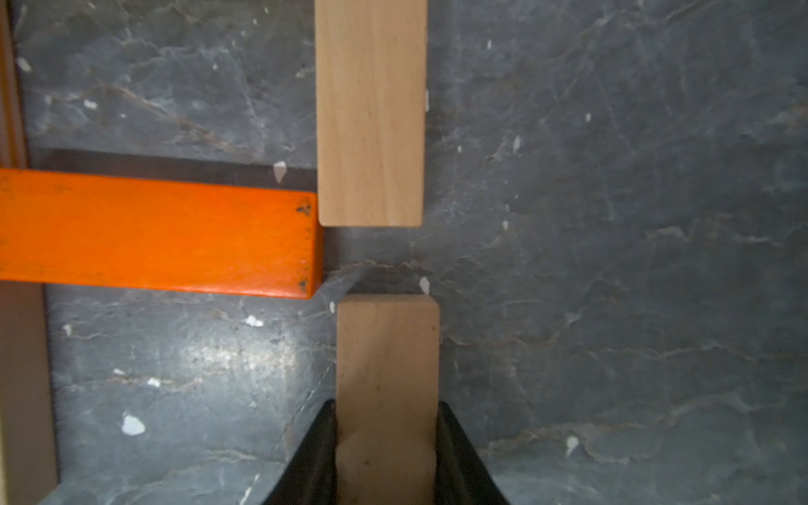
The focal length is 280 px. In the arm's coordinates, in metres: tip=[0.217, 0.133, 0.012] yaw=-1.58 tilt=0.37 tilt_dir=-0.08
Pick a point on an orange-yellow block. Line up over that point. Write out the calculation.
Orange-yellow block: at (91, 230)
Going straight down, the gripper lands at: (391, 413)
Offset right in the image ~ -0.084 m
Offset up in the image ~ 0.057 m
Image right, in the arm's axes = (cos(yaw), sin(yaw)) = (cos(-1.58), sin(-1.58)) = (-0.009, -1.000)
Image up, in the arm's axes = (-sin(yaw), cos(yaw)) = (1.000, -0.009)
Move = offset right * image right + offset up * image up = -0.084 * (-0.009, -1.000) + 0.057 * (1.000, -0.009) = (0.058, 0.083) m
Target = tip + move = (0.217, 0.133) + (0.058, 0.083) = (0.275, 0.216) m
Length of the move = sqrt(0.058**2 + 0.083**2) = 0.101 m
Lined up already (within 0.02 m)? 0.101 >= 0.02, so no
